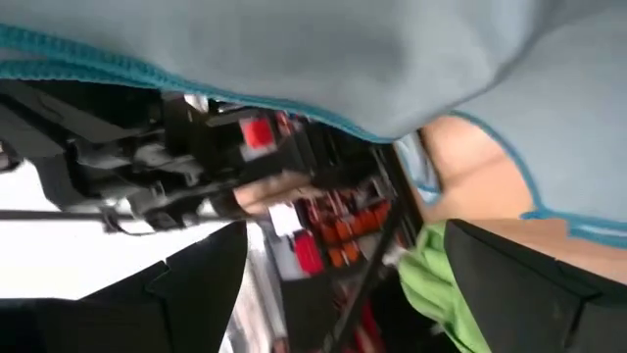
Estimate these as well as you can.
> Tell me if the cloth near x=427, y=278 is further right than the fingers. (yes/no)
yes
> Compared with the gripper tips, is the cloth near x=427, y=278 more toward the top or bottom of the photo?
bottom
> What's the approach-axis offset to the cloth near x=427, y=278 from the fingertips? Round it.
0.25 m
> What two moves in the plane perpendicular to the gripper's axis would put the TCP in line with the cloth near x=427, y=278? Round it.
0.14 m right; 0.22 m down
